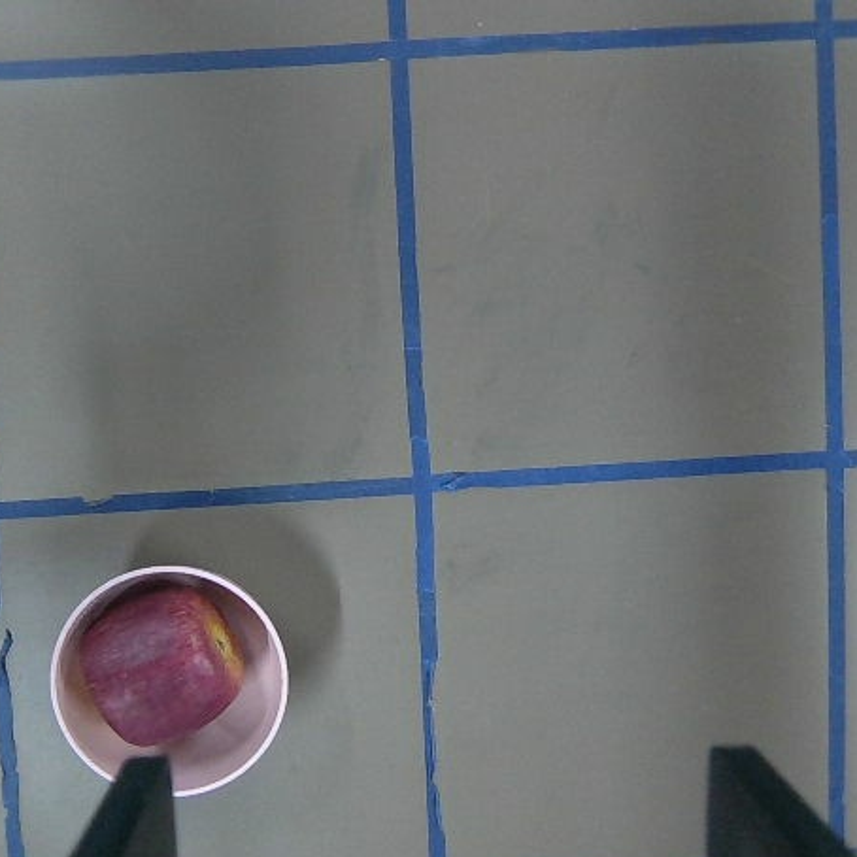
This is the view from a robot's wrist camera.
the apple side-to-side offset from the fingertips (inches; positive means right) = -5
the apple forward distance from tips along the gripper's axis (inches) = 10
